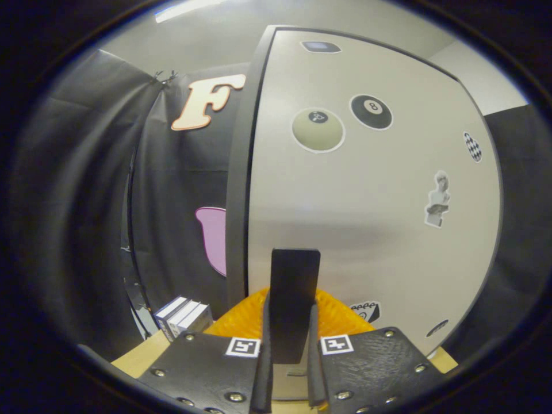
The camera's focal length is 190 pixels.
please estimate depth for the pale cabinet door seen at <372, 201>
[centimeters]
The camera sees the pale cabinet door seen at <372, 201> at a depth of 14.3 cm.
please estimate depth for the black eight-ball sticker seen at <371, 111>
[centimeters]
The camera sees the black eight-ball sticker seen at <371, 111> at a depth of 14.6 cm.
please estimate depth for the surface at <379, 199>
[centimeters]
The camera sees the surface at <379, 199> at a depth of 14.3 cm.
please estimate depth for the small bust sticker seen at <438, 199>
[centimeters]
The camera sees the small bust sticker seen at <438, 199> at a depth of 14.2 cm.
